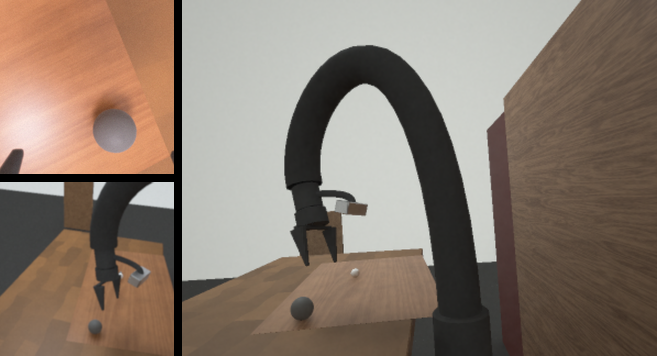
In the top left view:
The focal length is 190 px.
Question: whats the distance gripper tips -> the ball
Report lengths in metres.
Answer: 0.063 meters

